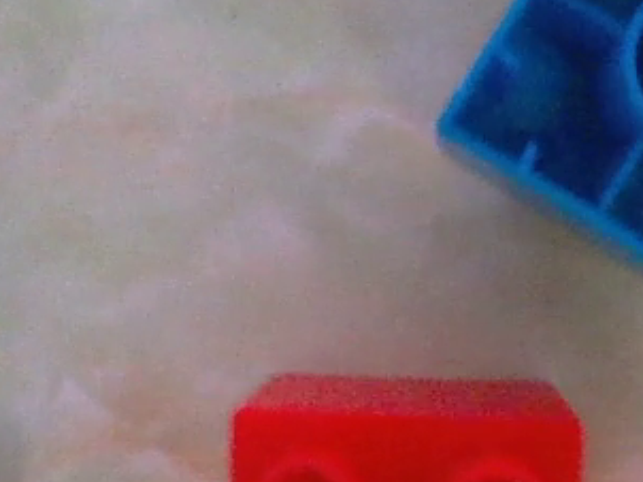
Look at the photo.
Estimate depth: point (47, 105). Roughly is fine.
10 centimetres.

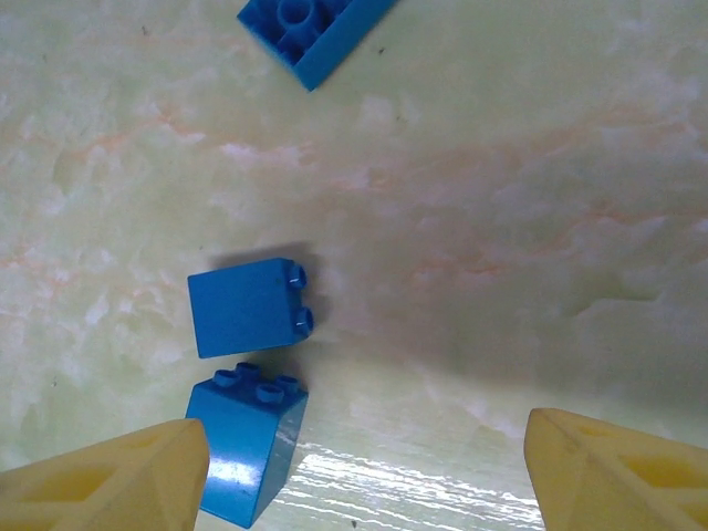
Estimate depth: point (685, 398). Roughly is fine.
14 centimetres.

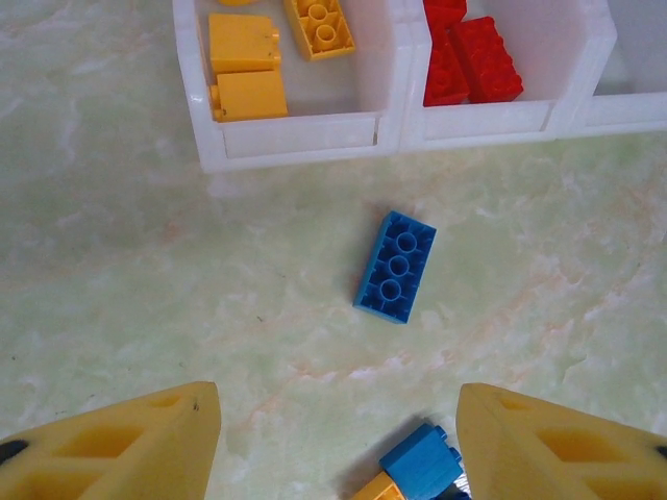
Estimate depth: point (230, 473). Roughly is fine.
24 centimetres.

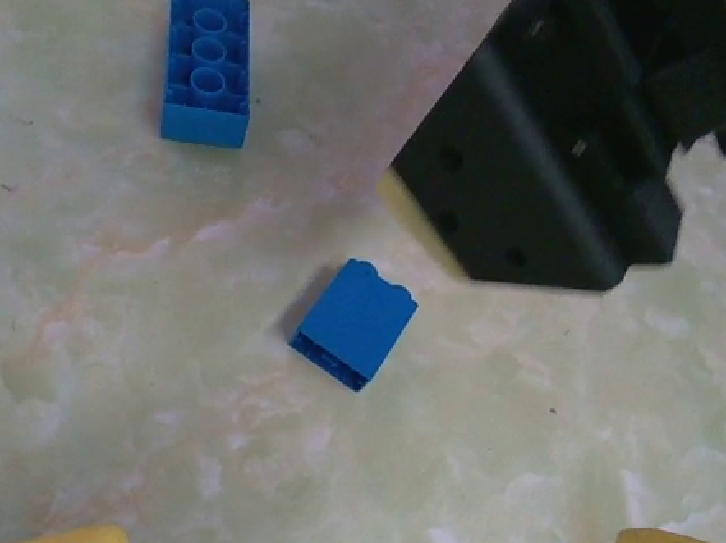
Estimate depth: point (294, 68). Roughly is fine.
30 centimetres.

